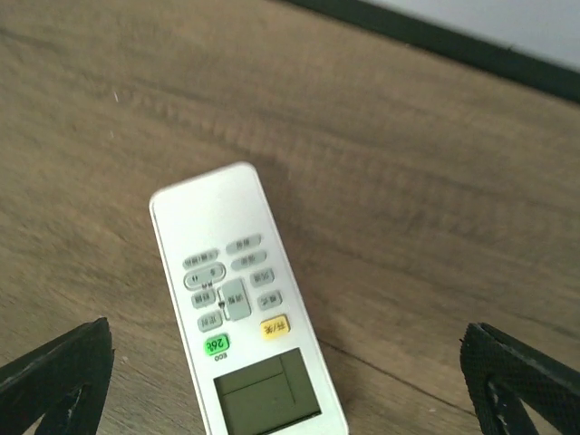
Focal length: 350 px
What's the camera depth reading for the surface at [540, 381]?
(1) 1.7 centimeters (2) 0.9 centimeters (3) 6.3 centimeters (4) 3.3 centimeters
(3) 6.3 centimeters
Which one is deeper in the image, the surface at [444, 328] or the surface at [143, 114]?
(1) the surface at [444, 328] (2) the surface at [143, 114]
(2) the surface at [143, 114]
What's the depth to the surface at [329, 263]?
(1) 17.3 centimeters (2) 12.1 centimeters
(1) 17.3 centimeters
